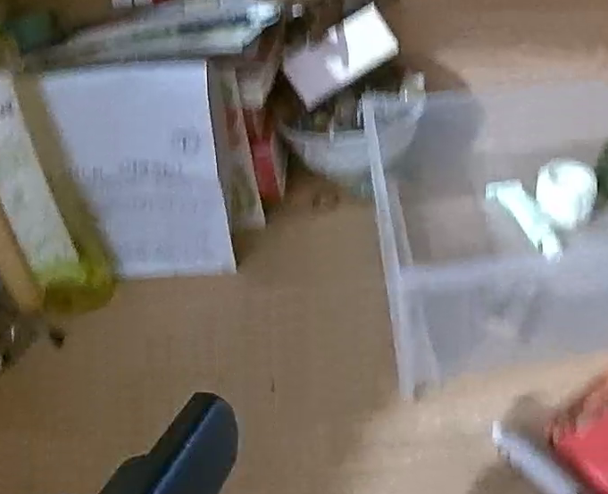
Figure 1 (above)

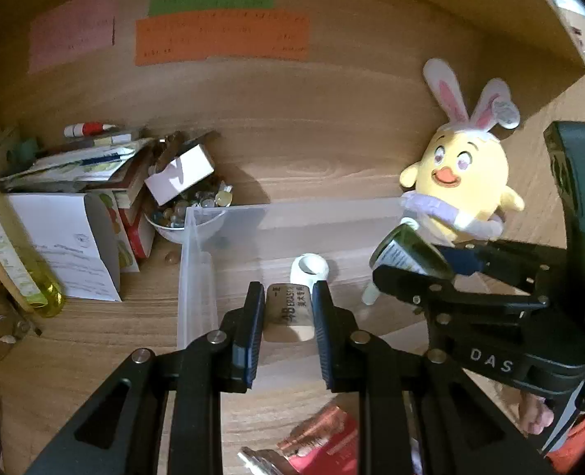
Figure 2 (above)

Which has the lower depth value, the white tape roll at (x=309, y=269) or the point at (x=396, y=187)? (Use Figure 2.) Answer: The nearer one is the white tape roll at (x=309, y=269).
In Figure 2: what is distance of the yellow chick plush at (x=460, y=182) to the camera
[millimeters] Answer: About 276 millimeters.
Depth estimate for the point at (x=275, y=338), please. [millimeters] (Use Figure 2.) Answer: I'd say 109 millimeters.
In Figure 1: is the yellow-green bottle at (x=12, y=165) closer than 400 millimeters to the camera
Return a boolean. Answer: true
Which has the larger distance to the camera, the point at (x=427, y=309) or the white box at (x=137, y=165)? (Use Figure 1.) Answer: The white box at (x=137, y=165) is the more distant one.
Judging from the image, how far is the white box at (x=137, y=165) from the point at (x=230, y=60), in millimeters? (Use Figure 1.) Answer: It comes to 80 millimeters.
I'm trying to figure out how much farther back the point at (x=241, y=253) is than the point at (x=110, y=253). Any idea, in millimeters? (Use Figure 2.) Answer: The point at (x=241, y=253) sits 72 millimeters further back.
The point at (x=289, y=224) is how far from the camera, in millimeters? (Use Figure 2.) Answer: About 264 millimeters.
